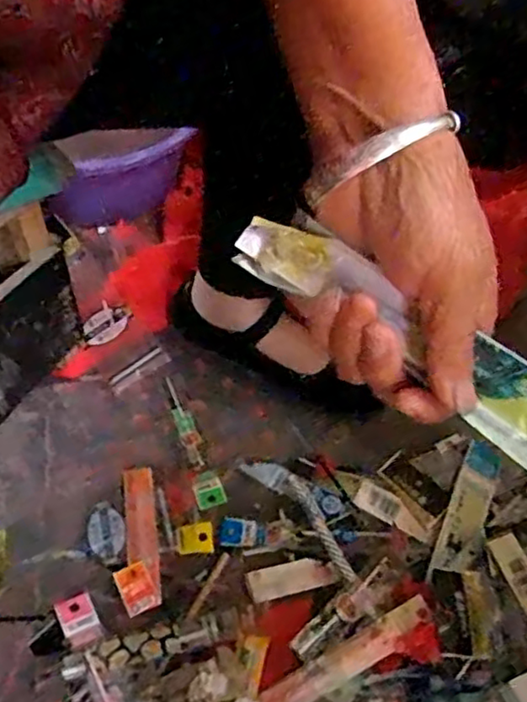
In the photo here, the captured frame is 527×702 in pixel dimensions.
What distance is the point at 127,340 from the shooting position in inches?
26.17

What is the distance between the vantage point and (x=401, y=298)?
24.9cm

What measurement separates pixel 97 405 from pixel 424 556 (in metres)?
0.34

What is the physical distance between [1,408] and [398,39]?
43.7cm

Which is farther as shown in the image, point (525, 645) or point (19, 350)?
point (19, 350)

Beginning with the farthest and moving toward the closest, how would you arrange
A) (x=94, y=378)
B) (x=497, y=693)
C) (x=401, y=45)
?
(x=94, y=378)
(x=497, y=693)
(x=401, y=45)

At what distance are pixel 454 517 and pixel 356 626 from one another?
12.6 cm

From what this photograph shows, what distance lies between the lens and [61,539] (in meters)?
0.54

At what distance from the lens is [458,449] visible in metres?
0.60

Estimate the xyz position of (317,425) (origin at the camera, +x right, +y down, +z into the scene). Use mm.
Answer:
(54, 74, 636)

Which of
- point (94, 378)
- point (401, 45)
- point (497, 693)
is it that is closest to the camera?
point (401, 45)

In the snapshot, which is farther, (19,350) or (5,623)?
(19,350)

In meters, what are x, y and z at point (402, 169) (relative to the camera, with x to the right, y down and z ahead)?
(0.049, -0.062, 0.229)

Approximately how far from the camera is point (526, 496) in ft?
1.84

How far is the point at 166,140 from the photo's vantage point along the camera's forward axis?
0.76 meters

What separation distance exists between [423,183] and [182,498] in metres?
0.41

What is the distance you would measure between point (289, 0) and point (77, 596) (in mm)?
435

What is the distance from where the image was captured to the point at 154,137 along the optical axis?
29.66 inches

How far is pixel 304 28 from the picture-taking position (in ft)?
0.84

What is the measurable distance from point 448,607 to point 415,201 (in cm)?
37.1

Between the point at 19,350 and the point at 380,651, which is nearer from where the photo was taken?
the point at 380,651

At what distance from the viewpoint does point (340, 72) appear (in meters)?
0.25

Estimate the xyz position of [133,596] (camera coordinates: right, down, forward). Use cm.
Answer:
(-10.0, 19.0, 49.6)
